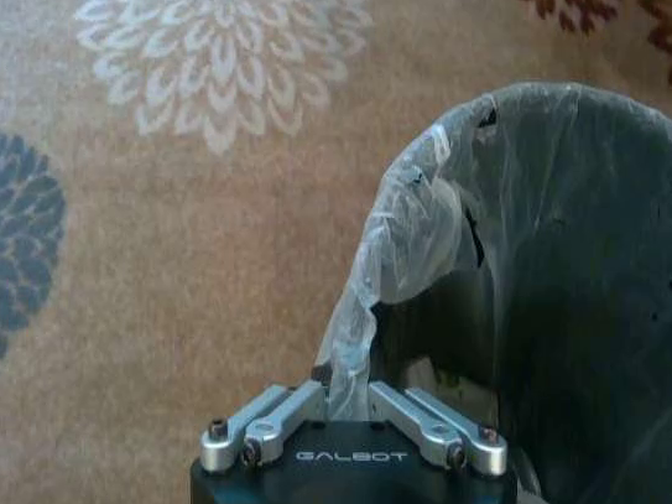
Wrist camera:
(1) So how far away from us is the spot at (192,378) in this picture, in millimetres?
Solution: 411
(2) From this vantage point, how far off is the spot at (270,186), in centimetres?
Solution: 49.0
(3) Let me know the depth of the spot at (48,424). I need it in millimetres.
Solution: 382
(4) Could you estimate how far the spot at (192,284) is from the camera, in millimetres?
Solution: 442
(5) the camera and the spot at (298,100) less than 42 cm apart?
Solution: no
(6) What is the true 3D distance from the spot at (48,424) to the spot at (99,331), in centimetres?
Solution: 7.8
